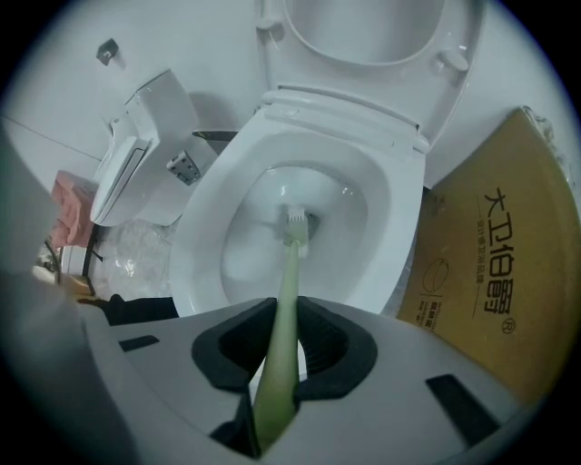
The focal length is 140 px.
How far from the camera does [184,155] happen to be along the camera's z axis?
300mm

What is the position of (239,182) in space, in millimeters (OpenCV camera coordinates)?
(-94, -90, 243)

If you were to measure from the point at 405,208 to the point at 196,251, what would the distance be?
12.52 inches

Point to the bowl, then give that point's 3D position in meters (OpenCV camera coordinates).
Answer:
(381, 195), at (0.148, -0.054, 0.192)

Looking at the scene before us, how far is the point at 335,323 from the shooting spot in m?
0.063

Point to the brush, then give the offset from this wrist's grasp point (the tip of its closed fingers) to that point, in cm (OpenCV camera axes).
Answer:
[288, 272], offset (0.6, -1.0, 2.5)

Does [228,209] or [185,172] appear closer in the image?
[228,209]

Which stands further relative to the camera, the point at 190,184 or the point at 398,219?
the point at 190,184

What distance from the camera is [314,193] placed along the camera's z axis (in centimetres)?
37.1

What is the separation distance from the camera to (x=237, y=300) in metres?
0.252

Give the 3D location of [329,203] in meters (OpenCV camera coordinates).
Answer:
(0.111, -0.072, 0.369)

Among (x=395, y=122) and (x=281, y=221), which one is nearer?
(x=395, y=122)

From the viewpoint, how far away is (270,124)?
0.772 ft

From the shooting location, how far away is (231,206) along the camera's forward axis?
246 mm

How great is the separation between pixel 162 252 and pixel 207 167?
0.576 meters

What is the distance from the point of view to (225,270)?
27.3 centimetres

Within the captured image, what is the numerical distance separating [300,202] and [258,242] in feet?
0.554

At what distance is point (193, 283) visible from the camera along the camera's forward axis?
0.170 meters

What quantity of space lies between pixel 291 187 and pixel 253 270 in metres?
0.238
